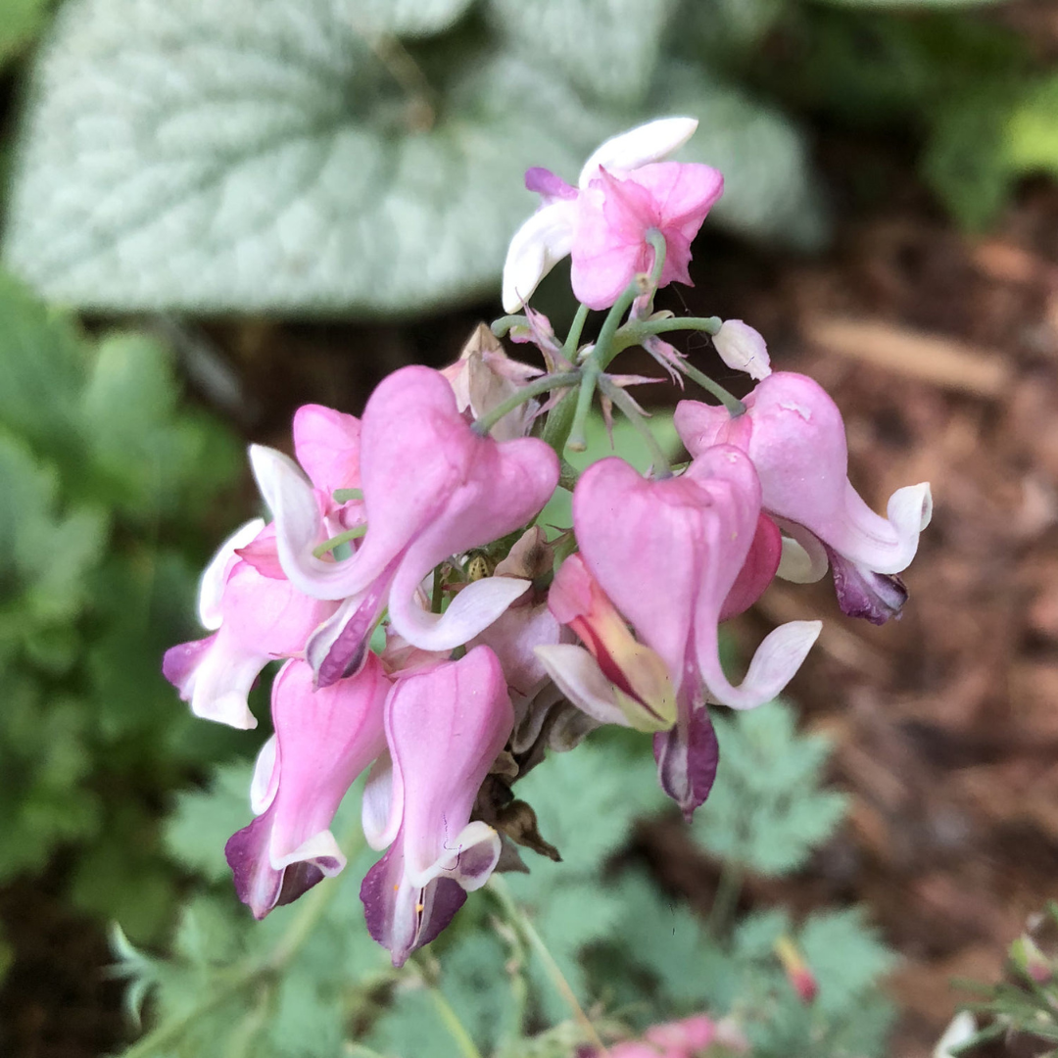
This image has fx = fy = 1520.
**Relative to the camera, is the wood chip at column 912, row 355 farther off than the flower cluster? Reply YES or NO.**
YES

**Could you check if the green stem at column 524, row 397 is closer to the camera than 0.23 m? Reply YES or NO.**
YES

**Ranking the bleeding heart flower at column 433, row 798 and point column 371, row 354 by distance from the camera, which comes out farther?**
point column 371, row 354

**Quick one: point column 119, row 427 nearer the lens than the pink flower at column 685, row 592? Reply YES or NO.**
NO

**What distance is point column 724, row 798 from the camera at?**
about 0.200 m

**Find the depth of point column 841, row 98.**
about 0.333 m

